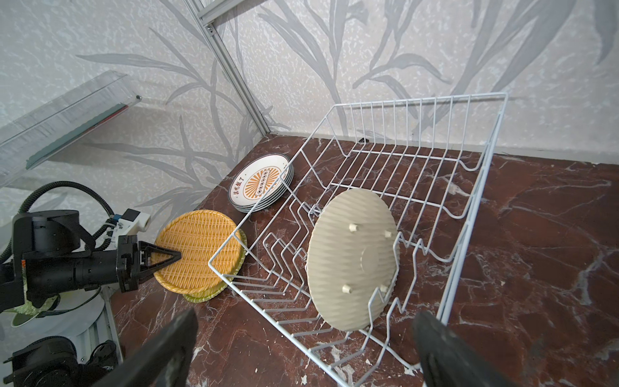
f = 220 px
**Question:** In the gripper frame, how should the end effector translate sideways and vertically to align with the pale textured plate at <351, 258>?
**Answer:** right 60 mm; down 103 mm

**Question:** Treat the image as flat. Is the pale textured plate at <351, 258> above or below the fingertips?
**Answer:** above

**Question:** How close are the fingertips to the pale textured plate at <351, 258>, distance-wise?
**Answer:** roughly 192 mm

